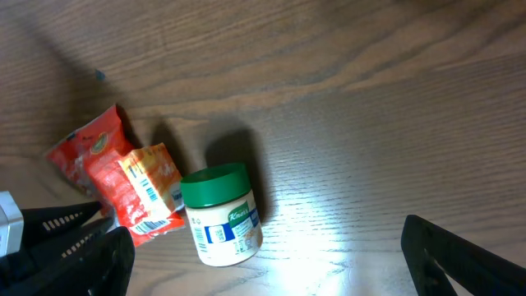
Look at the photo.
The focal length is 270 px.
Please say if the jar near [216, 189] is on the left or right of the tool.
left
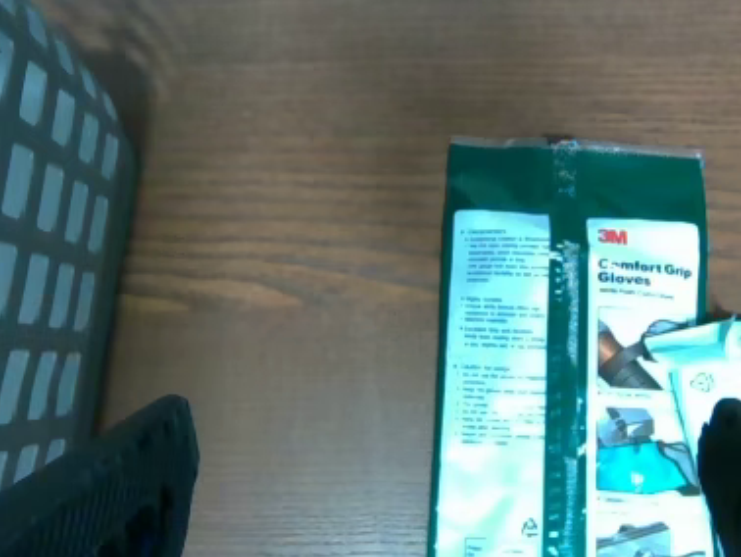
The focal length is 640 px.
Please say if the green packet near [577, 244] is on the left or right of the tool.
right
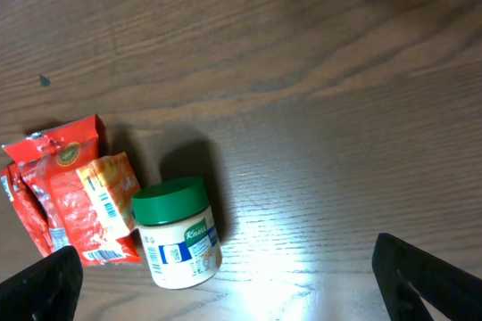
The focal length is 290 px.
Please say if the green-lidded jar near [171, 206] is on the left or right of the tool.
left
